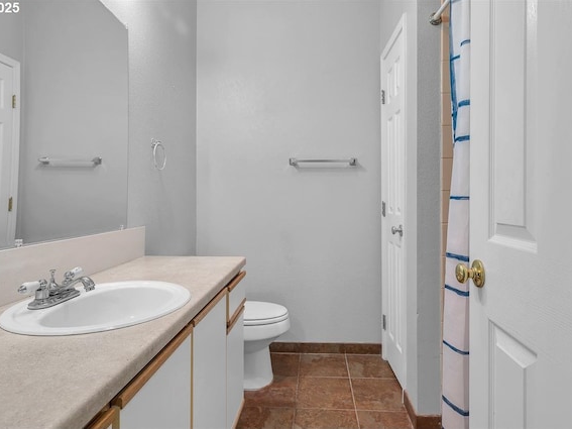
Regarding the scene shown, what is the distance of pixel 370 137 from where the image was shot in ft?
8.30

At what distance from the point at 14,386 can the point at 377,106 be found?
2.47m

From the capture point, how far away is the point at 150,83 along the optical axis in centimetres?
195

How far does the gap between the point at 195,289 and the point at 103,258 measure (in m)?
0.56

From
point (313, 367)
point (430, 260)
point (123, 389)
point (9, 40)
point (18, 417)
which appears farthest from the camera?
point (313, 367)

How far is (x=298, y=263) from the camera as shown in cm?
260

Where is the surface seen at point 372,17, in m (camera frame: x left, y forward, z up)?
(-0.62, 2.52, 1.41)

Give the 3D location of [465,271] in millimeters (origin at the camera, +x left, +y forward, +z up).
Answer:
(-452, 879, -142)

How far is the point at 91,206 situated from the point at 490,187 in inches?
55.5

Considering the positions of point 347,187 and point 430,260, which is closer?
point 430,260

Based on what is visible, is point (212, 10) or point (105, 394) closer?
point (105, 394)

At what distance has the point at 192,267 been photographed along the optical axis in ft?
4.88

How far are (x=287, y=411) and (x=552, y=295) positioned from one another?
163cm

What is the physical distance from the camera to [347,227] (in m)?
2.55

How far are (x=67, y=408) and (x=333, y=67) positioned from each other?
2.53 metres

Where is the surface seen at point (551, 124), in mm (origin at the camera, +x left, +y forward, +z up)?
(-457, 597, 154)

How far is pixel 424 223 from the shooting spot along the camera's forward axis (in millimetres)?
1668

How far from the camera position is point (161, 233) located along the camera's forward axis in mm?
2103

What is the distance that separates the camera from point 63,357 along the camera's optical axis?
26.3 inches

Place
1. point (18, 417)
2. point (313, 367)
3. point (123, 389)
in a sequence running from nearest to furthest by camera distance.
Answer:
point (18, 417) < point (123, 389) < point (313, 367)

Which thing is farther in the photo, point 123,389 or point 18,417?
point 123,389

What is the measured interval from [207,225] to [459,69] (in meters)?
1.99

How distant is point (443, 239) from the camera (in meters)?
1.64
